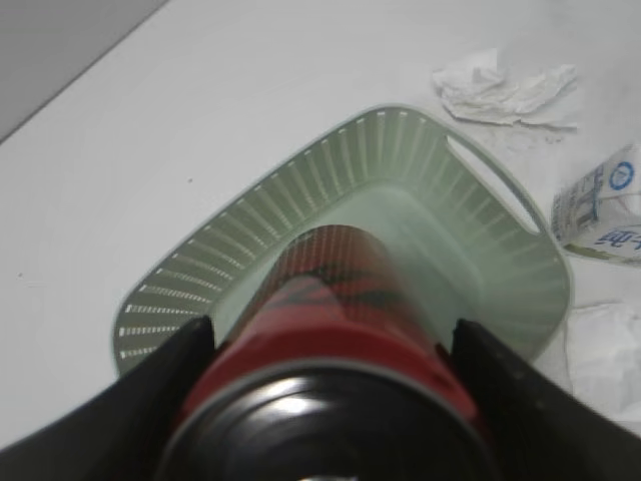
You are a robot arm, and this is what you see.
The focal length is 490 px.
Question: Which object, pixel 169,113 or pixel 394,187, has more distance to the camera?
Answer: Pixel 169,113, by depth.

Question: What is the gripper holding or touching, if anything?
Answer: The gripper appears to be holding a dark red, rounded object with a shiny end close to the camera.

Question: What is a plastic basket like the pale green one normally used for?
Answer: It is normally used for holding or carrying small items.

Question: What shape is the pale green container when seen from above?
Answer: It is roughly rectangular with rounded corners.

